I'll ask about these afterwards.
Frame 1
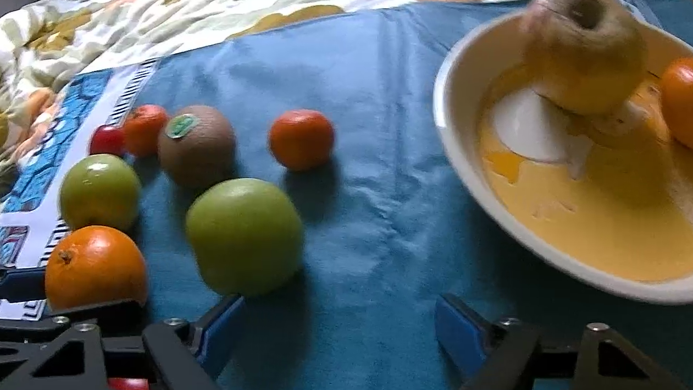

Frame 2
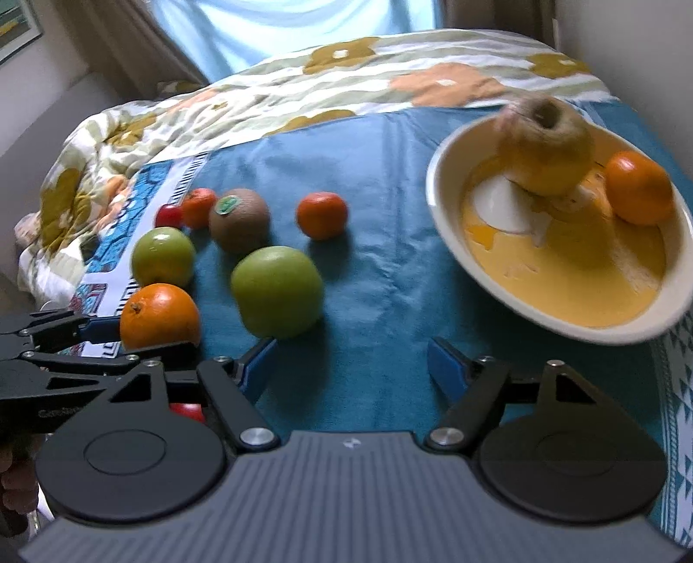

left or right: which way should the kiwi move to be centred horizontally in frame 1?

right

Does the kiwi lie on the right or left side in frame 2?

left

